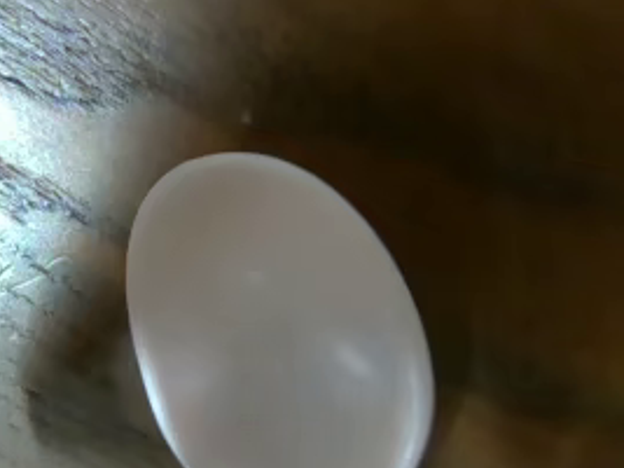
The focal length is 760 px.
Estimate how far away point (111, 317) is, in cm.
9.7
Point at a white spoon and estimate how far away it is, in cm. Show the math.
Location: (269, 303)
Endpoints: (185, 467), (431, 385)
Apparent span = √((431 - 185)² + (467 - 385)²) = 259 px
Actual span ≈ 3.1 cm
Distance = focal length · actual span / apparent span = 760 · 3.1 / 259 = 9.1 cm
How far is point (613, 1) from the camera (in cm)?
7.1
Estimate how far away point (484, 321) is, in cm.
8.9
